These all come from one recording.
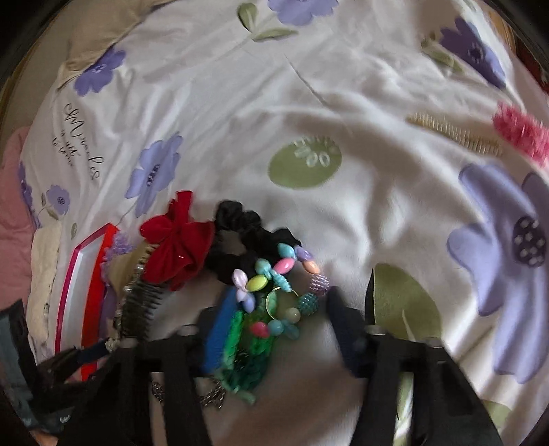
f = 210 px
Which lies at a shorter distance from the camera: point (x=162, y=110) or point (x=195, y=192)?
Point (x=195, y=192)
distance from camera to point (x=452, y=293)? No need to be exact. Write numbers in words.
Eighty-seven millimetres
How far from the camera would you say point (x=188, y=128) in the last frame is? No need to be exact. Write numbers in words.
Three hundred fourteen millimetres
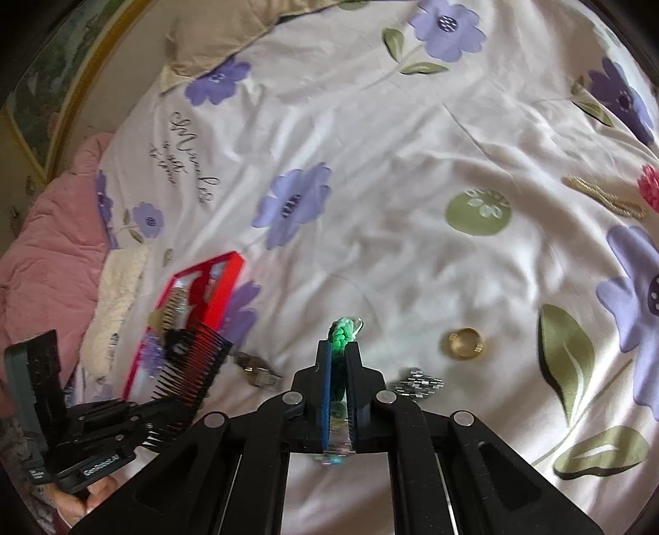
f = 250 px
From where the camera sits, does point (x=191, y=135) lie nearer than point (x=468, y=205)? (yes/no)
No
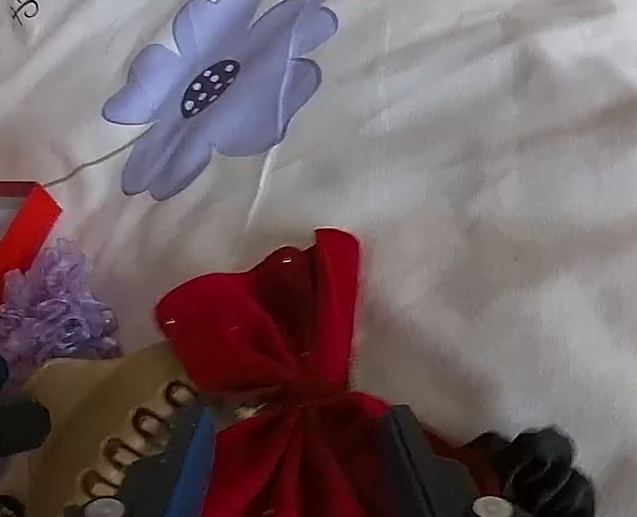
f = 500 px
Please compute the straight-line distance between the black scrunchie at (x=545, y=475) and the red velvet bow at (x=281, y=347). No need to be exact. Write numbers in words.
Ninety-one millimetres
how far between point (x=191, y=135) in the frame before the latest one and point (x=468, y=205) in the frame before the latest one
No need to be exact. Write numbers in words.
Five hundred seventy-three millimetres
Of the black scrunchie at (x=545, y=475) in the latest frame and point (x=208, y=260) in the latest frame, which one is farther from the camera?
Point (x=208, y=260) in the latest frame
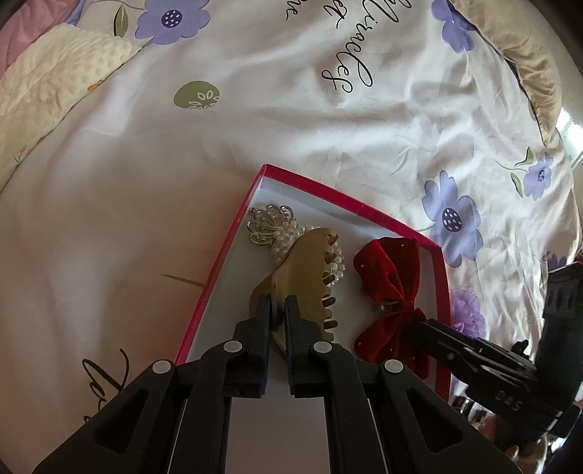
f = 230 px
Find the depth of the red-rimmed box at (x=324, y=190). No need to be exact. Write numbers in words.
Two hundred six millimetres
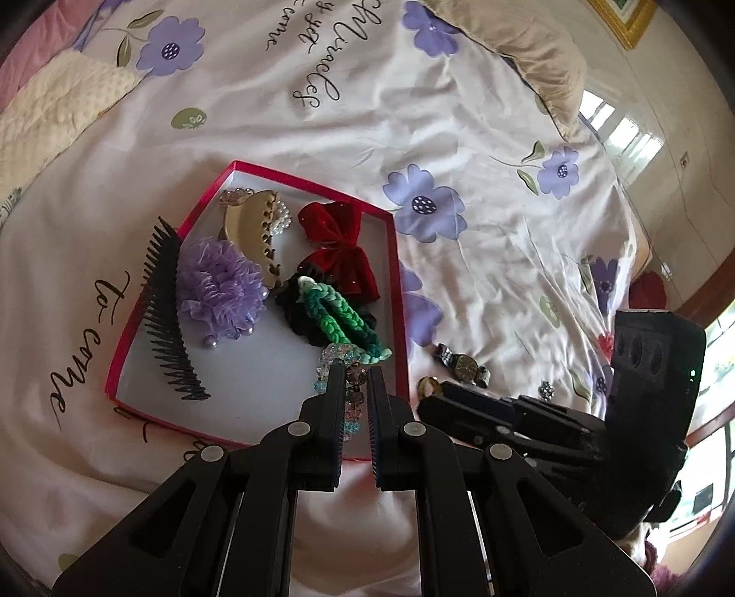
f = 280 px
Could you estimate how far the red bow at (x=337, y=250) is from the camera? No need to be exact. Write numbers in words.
Two hundred eighty-two millimetres
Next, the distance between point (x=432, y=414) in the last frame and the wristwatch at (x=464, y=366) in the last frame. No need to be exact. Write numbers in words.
One hundred sixty-three millimetres
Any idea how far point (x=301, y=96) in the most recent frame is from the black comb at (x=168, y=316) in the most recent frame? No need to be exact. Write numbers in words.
Three hundred ninety-seven millimetres
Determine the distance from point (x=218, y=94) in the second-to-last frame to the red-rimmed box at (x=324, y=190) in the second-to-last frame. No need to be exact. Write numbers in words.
One hundred seventy-nine millimetres
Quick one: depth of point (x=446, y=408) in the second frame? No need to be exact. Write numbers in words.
One hundred thirty-four millimetres
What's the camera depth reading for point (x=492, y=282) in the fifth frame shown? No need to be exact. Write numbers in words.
Four hundred three millimetres
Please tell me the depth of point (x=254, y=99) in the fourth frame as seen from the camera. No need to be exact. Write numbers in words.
Two hundred forty-four millimetres
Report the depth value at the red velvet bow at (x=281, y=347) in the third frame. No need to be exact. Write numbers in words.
One hundred fifty-nine millimetres
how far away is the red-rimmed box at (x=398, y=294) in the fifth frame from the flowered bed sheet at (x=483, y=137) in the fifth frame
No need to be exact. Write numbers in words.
Four hundred sixty-six millimetres
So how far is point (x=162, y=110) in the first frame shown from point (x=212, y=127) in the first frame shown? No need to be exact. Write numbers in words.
One hundred seventy-nine millimetres
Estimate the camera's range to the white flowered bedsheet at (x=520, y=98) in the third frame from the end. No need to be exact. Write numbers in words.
One hundred ninety-seven millimetres
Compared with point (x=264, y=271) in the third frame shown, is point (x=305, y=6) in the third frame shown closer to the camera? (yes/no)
No
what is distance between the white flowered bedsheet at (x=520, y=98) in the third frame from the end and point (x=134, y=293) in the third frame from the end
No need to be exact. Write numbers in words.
One hundred ninety-nine millimetres
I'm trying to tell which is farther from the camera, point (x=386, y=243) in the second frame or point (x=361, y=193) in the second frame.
Point (x=361, y=193) in the second frame
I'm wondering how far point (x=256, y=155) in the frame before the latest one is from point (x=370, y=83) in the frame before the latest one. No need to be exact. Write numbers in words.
Two hundred eighteen millimetres
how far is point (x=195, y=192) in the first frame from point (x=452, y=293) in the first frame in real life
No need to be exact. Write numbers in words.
Two hundred sixty-seven millimetres
